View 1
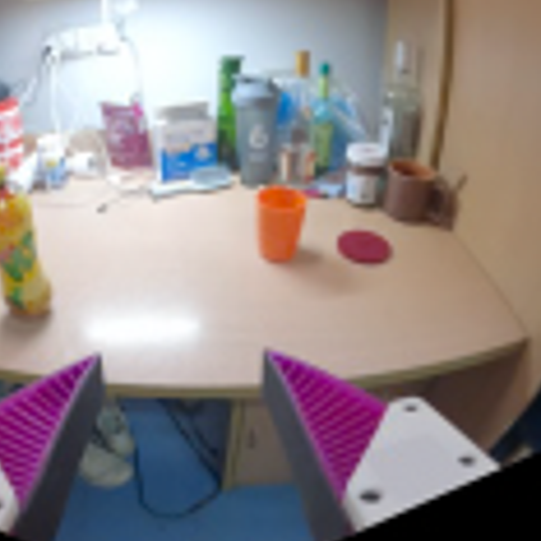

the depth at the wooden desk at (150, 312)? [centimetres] Approximately 51.0 cm
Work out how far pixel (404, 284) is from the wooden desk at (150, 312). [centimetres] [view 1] Approximately 37.2 cm
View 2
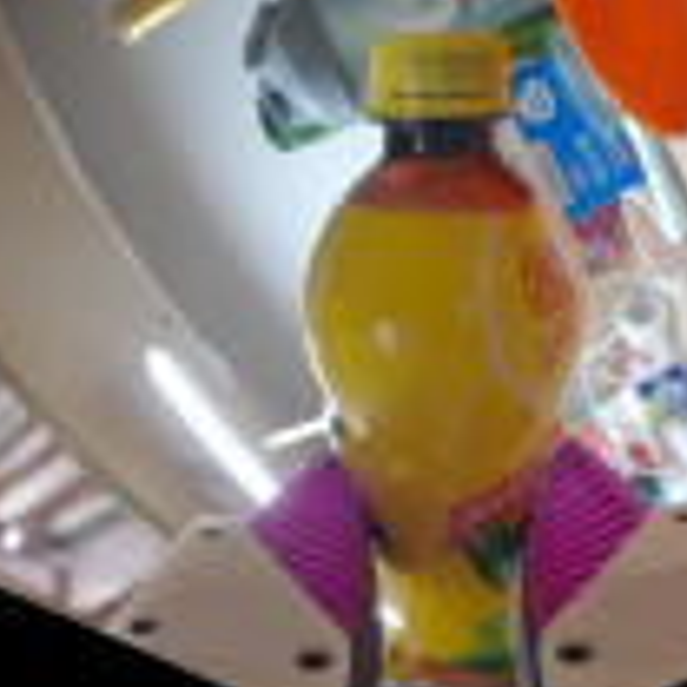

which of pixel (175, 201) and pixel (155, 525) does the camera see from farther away Pixel (175, 201)
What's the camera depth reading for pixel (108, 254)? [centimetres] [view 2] Approximately 53.7 cm
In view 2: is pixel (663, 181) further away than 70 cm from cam No
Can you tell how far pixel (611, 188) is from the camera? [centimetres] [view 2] Approximately 39.0 cm
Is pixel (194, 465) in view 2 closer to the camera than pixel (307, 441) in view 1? No
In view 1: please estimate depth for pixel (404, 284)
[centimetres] Approximately 59.7 cm
